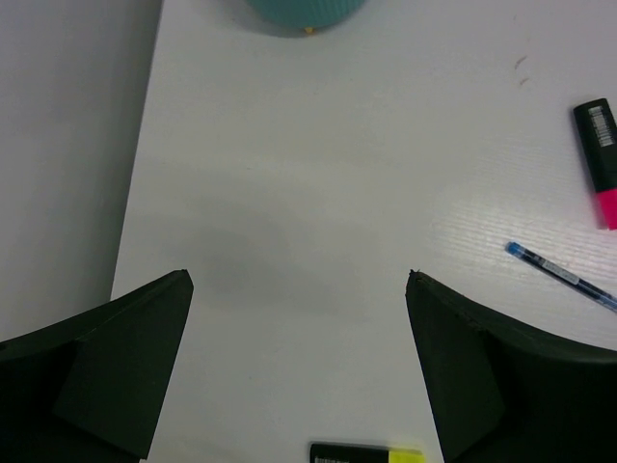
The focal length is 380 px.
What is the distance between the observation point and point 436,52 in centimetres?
33.5

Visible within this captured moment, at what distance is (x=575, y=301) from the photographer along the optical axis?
0.314m

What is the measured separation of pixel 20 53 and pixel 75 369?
0.398 meters

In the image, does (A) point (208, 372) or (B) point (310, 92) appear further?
(A) point (208, 372)

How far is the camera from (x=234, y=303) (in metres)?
0.376

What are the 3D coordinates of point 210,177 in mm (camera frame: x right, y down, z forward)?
(-102, -55, 379)

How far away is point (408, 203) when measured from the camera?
1.118 feet

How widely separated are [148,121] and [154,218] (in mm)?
102

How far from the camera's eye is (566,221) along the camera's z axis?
0.315 m

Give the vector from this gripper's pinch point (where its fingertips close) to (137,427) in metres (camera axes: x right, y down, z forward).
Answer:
(-0.043, 0.037, -0.044)

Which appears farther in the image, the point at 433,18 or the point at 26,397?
the point at 433,18

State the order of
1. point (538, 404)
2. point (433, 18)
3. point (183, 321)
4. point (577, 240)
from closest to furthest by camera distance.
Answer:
point (538, 404) → point (183, 321) → point (577, 240) → point (433, 18)

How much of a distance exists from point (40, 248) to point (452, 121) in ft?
1.450

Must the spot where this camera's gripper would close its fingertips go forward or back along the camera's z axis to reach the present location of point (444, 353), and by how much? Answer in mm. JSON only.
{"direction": "back", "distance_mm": 42}

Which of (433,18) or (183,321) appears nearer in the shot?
(183,321)

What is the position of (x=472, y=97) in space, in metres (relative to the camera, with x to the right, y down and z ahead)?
(0.141, -0.117, 0.329)

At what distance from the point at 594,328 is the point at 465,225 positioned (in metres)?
0.134

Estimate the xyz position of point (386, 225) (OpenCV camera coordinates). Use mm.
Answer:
(67, -6, 345)

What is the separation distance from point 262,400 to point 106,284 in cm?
28.8

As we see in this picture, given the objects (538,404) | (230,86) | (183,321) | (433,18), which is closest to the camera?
(538,404)

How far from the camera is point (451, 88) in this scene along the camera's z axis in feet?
1.090

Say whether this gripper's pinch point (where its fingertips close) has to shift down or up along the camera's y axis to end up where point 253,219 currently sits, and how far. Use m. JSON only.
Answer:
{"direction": "up", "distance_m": 0.031}

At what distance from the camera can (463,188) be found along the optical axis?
1.086 feet

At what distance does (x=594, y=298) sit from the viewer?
309 millimetres

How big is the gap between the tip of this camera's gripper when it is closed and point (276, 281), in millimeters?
221

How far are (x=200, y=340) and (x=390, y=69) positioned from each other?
1.052 feet

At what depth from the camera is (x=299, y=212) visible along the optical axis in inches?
14.23
